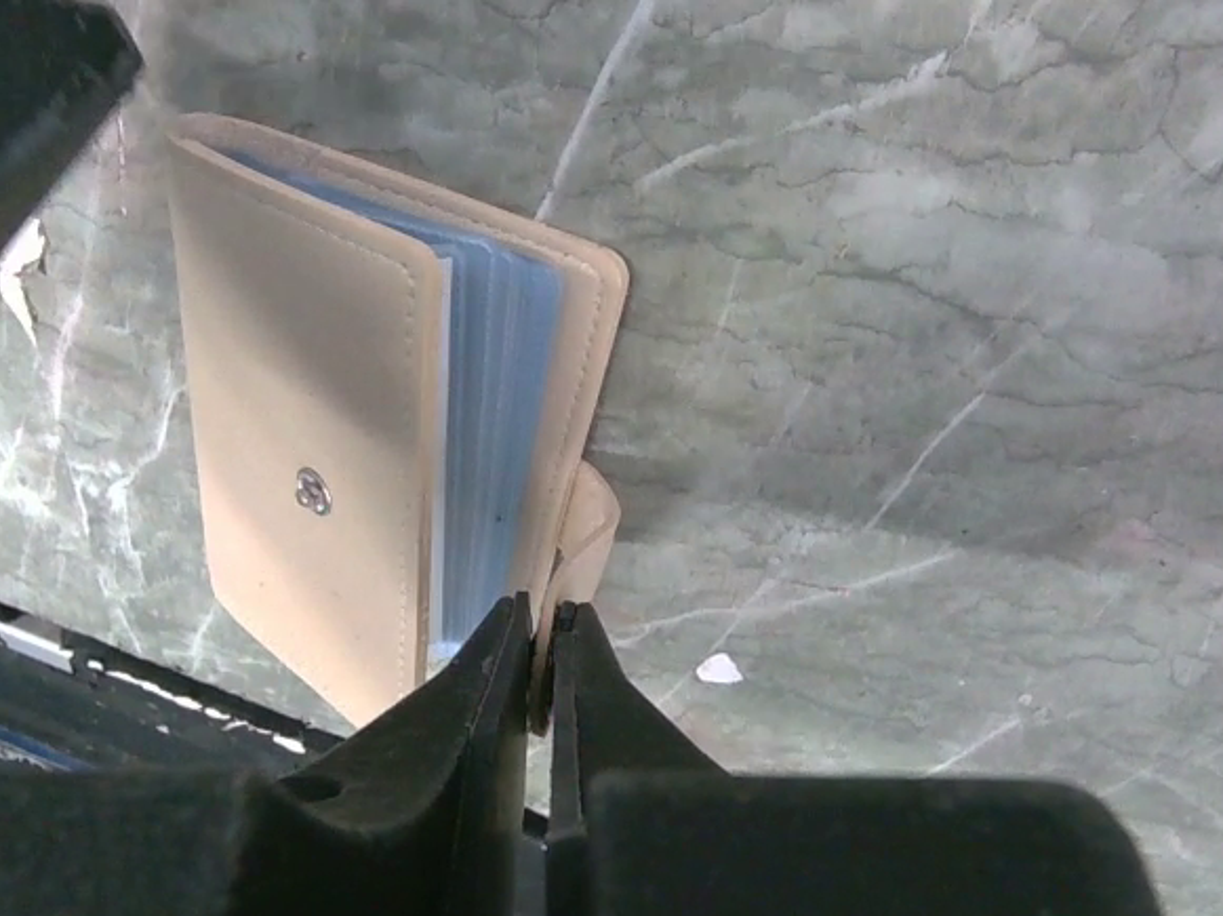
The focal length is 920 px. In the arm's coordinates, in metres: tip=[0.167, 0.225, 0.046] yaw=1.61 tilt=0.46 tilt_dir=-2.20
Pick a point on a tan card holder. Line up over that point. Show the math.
Tan card holder: pixel (312, 289)
Where the gripper would land: (621, 497)
Offset right in the image ~ -0.042 m
Offset up in the image ~ 0.047 m
Image right, in the arm's axes = (cos(yaw), sin(yaw)) = (cos(1.61), sin(1.61)) = (-0.039, 0.999)
Image up, in the arm's axes = (-sin(yaw), cos(yaw)) = (-0.999, -0.039)
Move = offset right * image right + offset up * image up = -0.042 * (-0.039, 0.999) + 0.047 * (-0.999, -0.039) = (-0.045, -0.044) m
Goal = tip + move = (0.167, 0.225) + (-0.045, -0.044) = (0.122, 0.181) m
Distance to move = sqrt((-0.045)**2 + (-0.044)**2) = 0.063 m
Lined up to begin with (within 0.02 m)? 0.063 >= 0.02, so no
